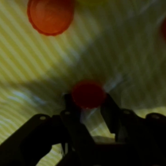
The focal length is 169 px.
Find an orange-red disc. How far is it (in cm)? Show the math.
Pixel: (50, 17)
Edge pixels: (28, 17), (73, 17)
Apparent size = 73 - 28 = 45 px
Real size: about 3.2 cm
Distance from the camera = focal length * real size / apparent size = 169 * 3.2 / 45 = 12.0 cm
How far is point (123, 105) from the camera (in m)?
0.16
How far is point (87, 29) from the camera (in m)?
0.12
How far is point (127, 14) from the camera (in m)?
0.12
